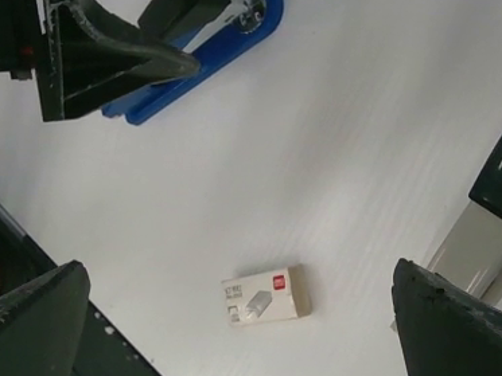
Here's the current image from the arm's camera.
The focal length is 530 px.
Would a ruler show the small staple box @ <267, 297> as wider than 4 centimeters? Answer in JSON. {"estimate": false}
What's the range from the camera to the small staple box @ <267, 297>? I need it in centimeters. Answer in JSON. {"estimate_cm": 31.8}
